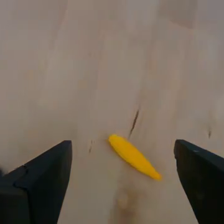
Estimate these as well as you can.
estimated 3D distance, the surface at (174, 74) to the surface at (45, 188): 19 centimeters
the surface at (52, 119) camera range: 19 centimeters
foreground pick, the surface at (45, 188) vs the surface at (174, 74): the surface at (45, 188)
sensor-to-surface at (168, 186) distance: 22 centimeters
